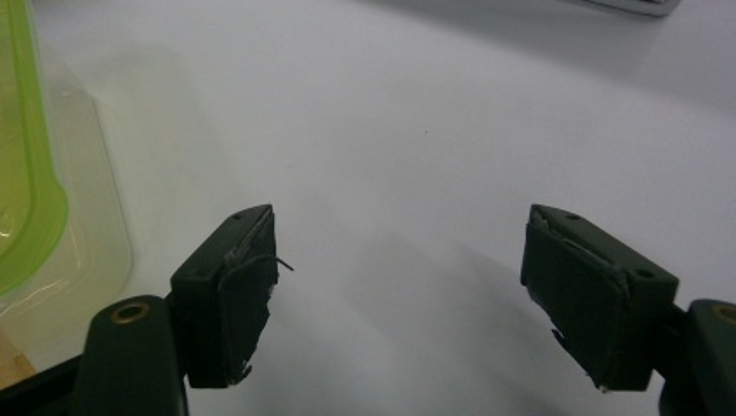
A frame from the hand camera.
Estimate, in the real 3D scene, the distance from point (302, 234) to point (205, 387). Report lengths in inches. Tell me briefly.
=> Estimated: 2.8 inches.
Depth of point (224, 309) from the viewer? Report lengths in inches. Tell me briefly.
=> About 2.7 inches from the camera.
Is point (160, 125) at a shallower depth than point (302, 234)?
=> Nope
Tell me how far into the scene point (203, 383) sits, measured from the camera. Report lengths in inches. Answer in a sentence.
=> I'd estimate 2.8 inches.
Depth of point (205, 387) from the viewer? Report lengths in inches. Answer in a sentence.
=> I'd estimate 2.8 inches.
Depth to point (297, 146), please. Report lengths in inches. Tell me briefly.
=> Around 6.1 inches.
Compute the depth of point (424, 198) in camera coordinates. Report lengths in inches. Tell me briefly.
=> 5.4 inches from the camera.
